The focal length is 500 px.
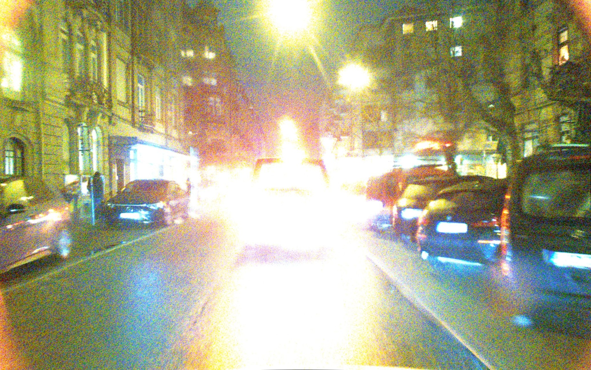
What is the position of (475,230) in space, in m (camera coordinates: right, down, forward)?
(2.63, 0.70, 7.48)

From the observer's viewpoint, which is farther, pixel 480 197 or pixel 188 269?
pixel 188 269

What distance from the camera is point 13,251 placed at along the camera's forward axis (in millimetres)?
7311

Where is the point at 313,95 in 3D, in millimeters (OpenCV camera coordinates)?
(690, -4379, 26333)

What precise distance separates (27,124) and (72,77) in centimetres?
401

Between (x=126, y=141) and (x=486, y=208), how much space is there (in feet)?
60.9

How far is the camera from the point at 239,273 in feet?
27.2

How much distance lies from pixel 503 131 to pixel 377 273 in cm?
1447

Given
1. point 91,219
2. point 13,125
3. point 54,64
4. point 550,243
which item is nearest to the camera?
point 550,243

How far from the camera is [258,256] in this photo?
9.93 meters

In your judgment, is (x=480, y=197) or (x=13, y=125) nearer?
(x=480, y=197)

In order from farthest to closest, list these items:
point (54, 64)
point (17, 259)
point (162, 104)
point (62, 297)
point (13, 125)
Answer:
point (162, 104)
point (54, 64)
point (13, 125)
point (17, 259)
point (62, 297)

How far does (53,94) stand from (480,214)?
14511mm

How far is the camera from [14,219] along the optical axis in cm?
730

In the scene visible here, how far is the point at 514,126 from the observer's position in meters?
23.0

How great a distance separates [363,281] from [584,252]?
3573 mm

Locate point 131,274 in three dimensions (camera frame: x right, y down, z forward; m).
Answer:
(-2.70, 1.41, 7.94)

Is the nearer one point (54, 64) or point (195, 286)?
point (195, 286)

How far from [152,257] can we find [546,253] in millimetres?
7285

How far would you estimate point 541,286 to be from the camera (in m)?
5.01

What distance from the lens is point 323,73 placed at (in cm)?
2604

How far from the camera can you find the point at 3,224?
701 centimetres

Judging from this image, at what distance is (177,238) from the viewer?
44.0 ft
